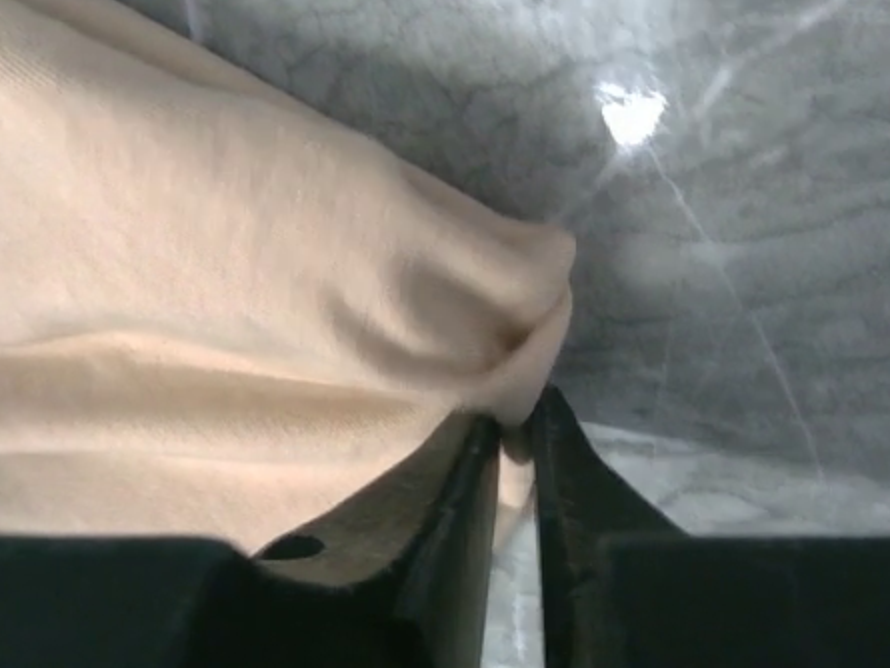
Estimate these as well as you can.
### Determine the left-right offset of the beige cloth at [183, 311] from the fingertips. Report lengths in centimeters. Reply in plain English.
6.6 centimetres left, more or less.

### How far forward must the end effector still travel before its fingertips draw even with the beige cloth (centimeters)? Reply in plain English.
The beige cloth is 1.6 centimetres ahead.

